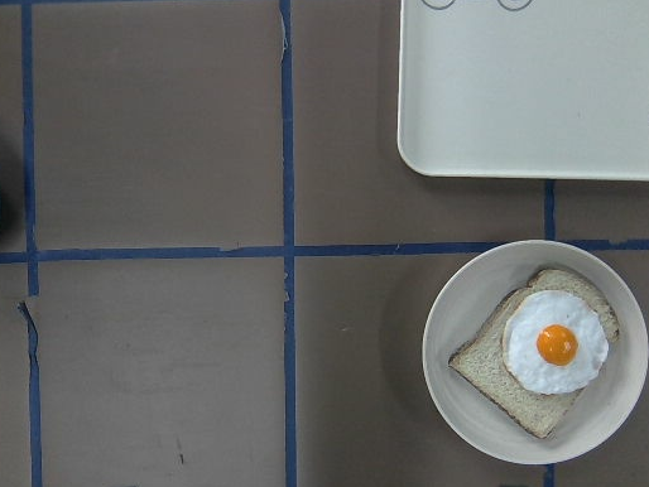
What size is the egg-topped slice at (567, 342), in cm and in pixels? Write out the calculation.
Physical span: about 9.2 cm
Endpoints: (503, 342), (607, 342)
Span in pixels = 607 - 503 = 104 px
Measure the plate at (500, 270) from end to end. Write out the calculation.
Physical span: about 19.7 cm
Endpoints: (434, 402), (637, 301)
Span in pixels = sqrt((637 - 434)^2 + (402 - 301)^2) = 227 px
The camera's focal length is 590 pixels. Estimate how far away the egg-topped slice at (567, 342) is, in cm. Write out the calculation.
Depth = focal length * physical span / span in pixels = 590 * 9.2 / 104 = 52.2 cm
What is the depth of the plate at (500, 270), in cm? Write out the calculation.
Depth = focal length * physical span / span in pixels = 590 * 19.7 / 227 = 51.2 cm
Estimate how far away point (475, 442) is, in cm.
51.8
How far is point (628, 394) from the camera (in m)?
0.516
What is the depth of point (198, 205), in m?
0.542
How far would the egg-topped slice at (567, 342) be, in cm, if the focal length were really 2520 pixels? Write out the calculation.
Depth = focal length * physical span / span in pixels = 2520 * 9.2 / 104 = 222.9 cm
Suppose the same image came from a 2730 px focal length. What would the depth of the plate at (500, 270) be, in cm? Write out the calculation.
Depth = focal length * physical span / span in pixels = 2730 * 19.7 / 227 = 236.9 cm
